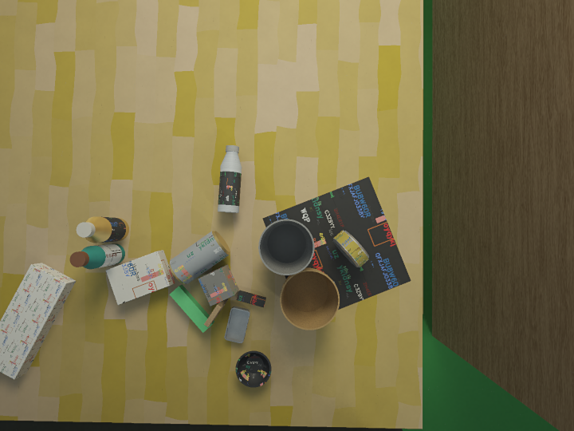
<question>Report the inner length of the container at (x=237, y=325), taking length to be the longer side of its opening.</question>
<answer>0.071 m.</answer>
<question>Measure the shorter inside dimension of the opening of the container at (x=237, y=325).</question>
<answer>0.040 m.</answer>
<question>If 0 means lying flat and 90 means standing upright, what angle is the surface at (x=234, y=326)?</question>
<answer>0 deg.</answer>
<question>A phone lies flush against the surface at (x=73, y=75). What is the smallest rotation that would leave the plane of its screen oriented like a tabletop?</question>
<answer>0 deg.</answer>
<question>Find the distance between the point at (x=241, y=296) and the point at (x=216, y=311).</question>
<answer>0.083 m.</answer>
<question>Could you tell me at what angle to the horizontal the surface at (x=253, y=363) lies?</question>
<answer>0 deg.</answer>
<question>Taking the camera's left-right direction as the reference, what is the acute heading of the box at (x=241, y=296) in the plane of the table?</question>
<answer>15 deg.</answer>
